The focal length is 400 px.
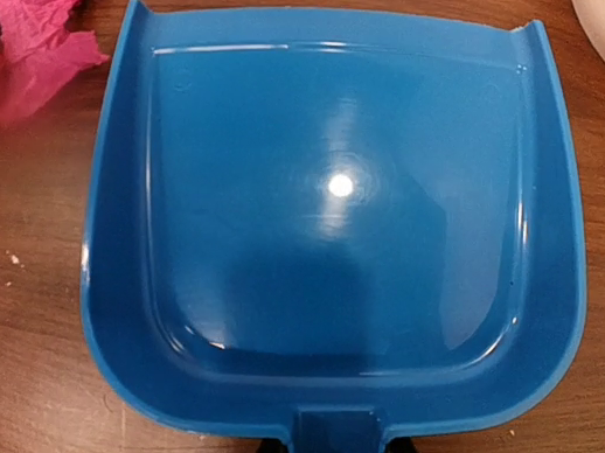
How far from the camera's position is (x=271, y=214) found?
0.335ft

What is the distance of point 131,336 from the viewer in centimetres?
9.0

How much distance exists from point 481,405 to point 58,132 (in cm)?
14.3

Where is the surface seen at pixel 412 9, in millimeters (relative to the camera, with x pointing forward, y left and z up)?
(113, -35, 71)

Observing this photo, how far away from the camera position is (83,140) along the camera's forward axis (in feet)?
0.363

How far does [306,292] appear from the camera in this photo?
0.100 meters

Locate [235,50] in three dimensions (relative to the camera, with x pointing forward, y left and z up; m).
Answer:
(0.104, 0.020, 0.050)

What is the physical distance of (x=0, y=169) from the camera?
11.1cm

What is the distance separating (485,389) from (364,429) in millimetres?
33

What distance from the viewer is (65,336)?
0.102 m

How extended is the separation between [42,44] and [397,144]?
0.117 m

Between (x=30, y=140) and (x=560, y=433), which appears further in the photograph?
(x=30, y=140)

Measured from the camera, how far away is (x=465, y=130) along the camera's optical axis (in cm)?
10.1

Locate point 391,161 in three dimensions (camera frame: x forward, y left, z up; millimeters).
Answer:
(102, -23, 17)

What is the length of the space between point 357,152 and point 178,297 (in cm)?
6.1

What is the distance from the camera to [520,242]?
0.098m

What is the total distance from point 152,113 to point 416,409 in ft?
0.337

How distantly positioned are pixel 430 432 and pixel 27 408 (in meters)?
0.121

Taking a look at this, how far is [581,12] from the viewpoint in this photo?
0.106 metres
